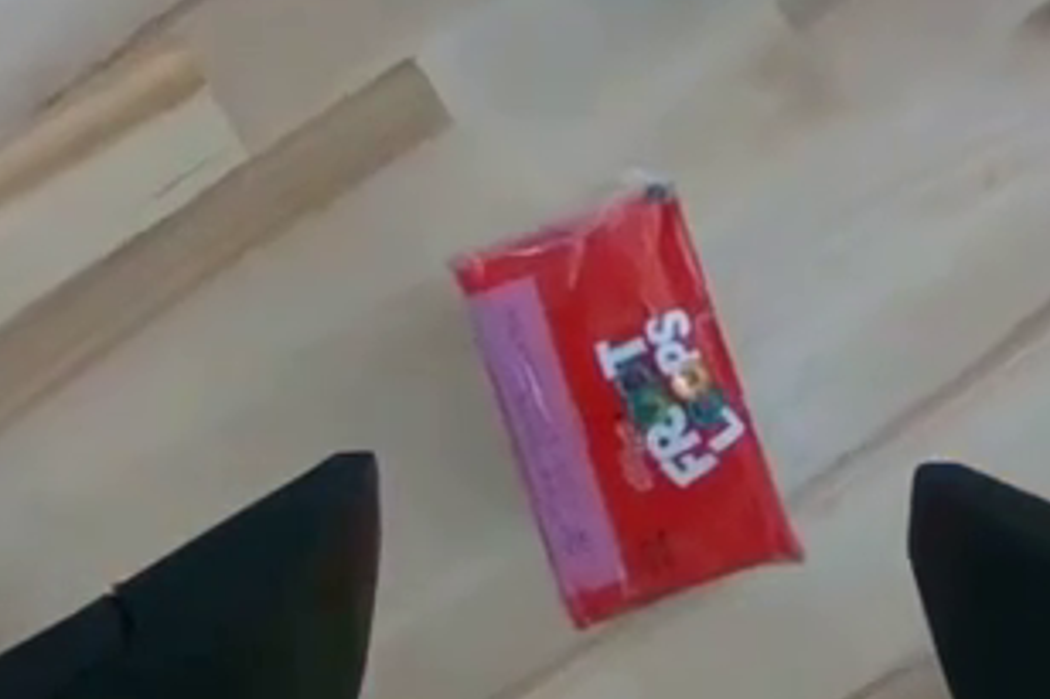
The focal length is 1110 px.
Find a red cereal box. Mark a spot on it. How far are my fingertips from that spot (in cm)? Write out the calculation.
Where the fingertips would meet: at (650, 504), depth ≈ 11.0 cm
Red cereal box: at (618, 387), depth ≈ 18.6 cm
Ahead = object depth − fingertip depth = 18.6 − 11.0 = 7.6 cm
Right of the fingertips ≈ 0.2 cm
Down from the fingertips ≈ -0.6 cm
Distance = √(ahead² + right² + down²) = √(7.6² + 0.2² + (-0.6)²) = 7.6 cm
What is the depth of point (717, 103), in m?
0.31
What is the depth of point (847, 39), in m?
0.31
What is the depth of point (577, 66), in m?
0.31
